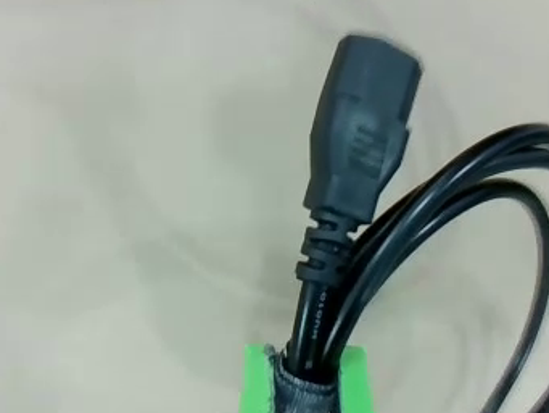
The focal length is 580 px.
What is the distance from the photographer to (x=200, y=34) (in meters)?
0.244

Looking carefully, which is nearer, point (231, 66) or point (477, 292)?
point (231, 66)

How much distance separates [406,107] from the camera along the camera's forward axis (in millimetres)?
128

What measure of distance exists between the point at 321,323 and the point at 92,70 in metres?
0.164

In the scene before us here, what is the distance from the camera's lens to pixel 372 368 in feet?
0.918

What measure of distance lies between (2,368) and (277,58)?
0.199m

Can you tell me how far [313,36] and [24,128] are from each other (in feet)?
0.441

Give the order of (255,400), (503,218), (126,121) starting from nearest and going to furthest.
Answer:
(255,400) → (126,121) → (503,218)

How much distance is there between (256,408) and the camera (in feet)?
0.388

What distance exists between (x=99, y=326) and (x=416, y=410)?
167 mm

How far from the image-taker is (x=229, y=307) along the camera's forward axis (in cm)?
26.7

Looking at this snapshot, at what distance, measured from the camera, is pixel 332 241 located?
13.3 cm

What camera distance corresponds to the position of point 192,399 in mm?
273

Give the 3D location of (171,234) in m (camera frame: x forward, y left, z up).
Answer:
(0.258, 0.046, -0.012)

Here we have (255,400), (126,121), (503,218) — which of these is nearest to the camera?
(255,400)

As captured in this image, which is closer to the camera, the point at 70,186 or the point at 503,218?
the point at 70,186

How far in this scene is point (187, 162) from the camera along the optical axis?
0.831ft

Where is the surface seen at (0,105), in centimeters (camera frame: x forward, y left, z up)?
(24.1, 12.3, 4.6)

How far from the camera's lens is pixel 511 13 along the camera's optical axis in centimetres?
25.4

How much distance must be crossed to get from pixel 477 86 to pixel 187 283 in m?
0.163

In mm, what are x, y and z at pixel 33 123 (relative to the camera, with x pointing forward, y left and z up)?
(244, 108, 37)

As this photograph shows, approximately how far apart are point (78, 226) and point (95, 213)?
0.010 m

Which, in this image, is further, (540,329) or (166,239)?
(540,329)
